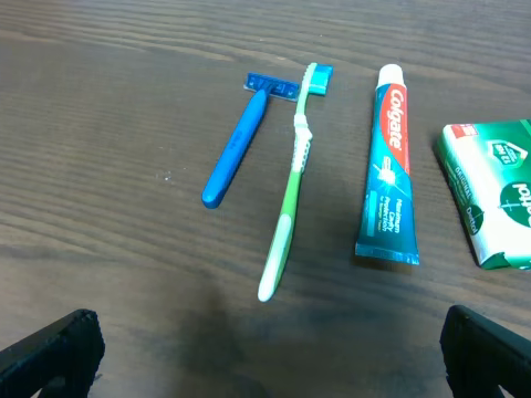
Relative to where the hand is now, is the toothpaste at <386, 242> left or right? Answer: Right
From the fingertips, how would one move along the gripper's axes to arrive at the blue razor? Answer: 0.5 cm to the right; 3.1 cm up; 20.3 cm forward
Does the end effector need a leftward or rightward shift to align with the green toothbrush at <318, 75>? Answer: Right
Report the depth value at the green toothbrush. Answer: 26.6 cm
